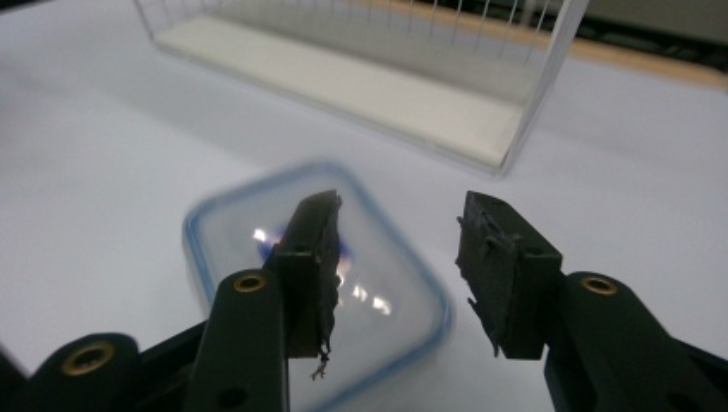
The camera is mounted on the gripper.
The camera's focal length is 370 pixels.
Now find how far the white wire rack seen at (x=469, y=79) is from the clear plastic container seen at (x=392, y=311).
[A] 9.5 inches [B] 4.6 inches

[A] 9.5 inches

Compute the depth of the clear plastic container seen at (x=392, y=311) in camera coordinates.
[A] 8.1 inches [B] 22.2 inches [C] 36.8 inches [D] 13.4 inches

[A] 8.1 inches

